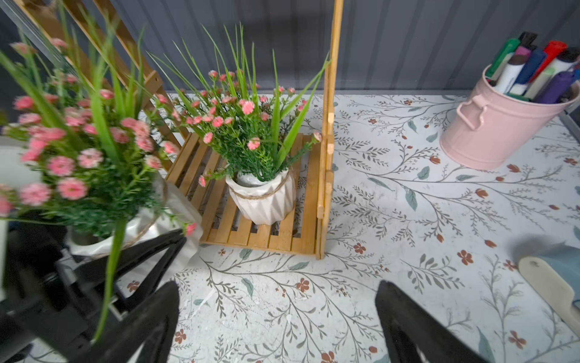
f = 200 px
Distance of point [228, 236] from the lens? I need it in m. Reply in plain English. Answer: The distance between the lens and point [228, 236] is 0.298 m.
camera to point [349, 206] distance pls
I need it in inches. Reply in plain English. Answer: Along the camera's viewing axis, point [349, 206] is 12.7 in out.
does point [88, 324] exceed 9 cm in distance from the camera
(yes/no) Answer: yes
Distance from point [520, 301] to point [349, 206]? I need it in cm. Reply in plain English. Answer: In the real scene, point [349, 206] and point [520, 301] are separated by 21.0 cm, point to point.
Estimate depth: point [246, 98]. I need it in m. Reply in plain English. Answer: Measured from the camera, point [246, 98] is 0.223 m away.
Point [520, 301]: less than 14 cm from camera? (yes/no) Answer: no
